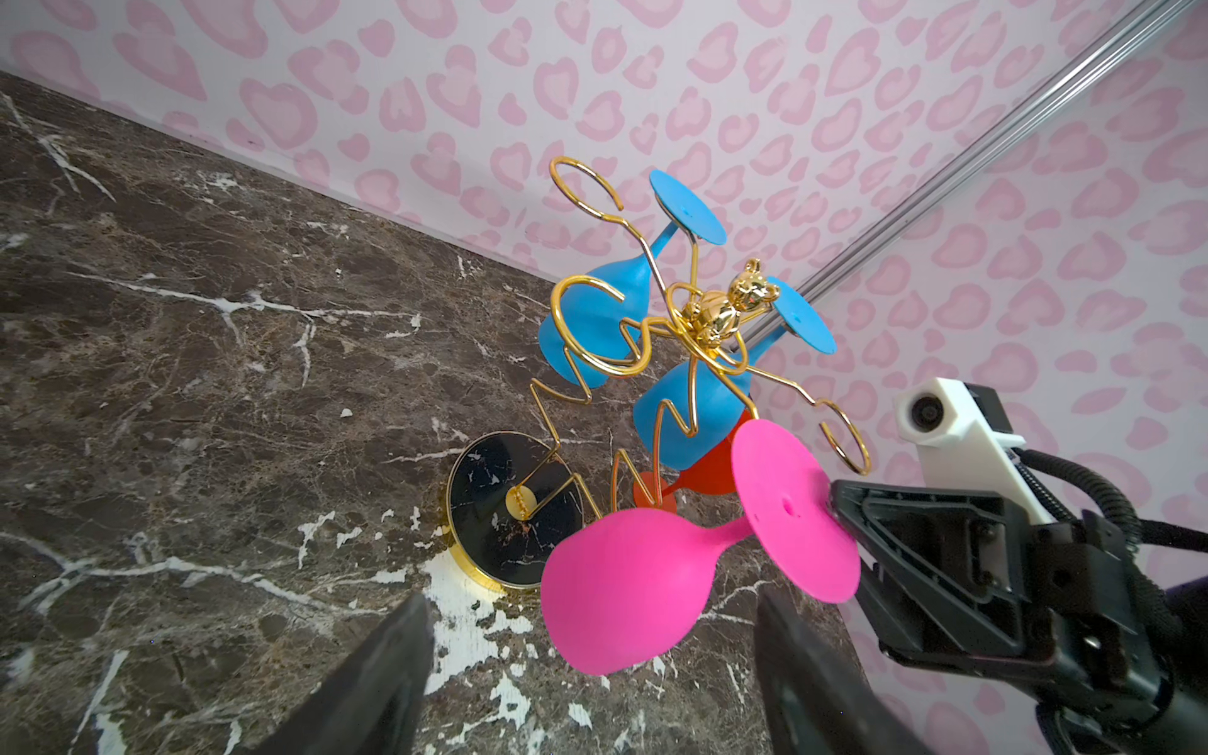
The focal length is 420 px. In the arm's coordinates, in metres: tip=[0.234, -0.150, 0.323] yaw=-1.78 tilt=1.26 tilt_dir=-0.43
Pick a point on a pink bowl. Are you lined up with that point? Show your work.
Pink bowl: at (620, 587)
Where the gripper would land if lowered vertically: (323, 734)
Gap right in the picture: about 0.096 m
Gap up in the picture: about 0.049 m
Picture right, in the arm's axes = (cos(yaw), sin(yaw)) = (cos(-1.78), sin(-1.78)) = (-0.208, -0.978)
Picture up, in the arm's axes = (-sin(yaw), cos(yaw)) = (0.978, -0.208)
Move = gap right * picture right + gap up * picture up = 0.096 * (-0.208, -0.978) + 0.049 * (0.978, -0.208) = (0.028, -0.104) m
Target = tip + move = (0.234, -0.150) + (0.028, -0.104) = (0.262, -0.254) m
Length of the move = sqrt(0.028^2 + (-0.104)^2) = 0.108 m
Lined up (within 0.02 m)? 0.108 >= 0.02, so no
